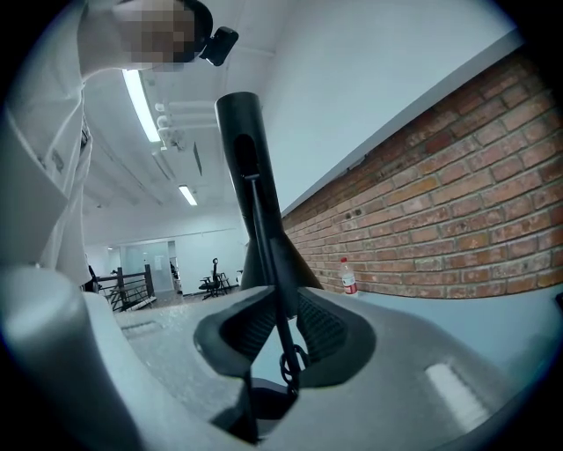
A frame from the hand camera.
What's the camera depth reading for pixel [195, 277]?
12.3 feet
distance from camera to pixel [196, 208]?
13.8 feet
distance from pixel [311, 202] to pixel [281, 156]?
1.6 feet
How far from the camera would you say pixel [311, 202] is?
3.3 feet
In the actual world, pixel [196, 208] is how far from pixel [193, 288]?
9.0 feet
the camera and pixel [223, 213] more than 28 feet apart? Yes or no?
no
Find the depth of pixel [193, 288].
12.0 feet
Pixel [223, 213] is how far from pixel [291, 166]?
13.8 feet
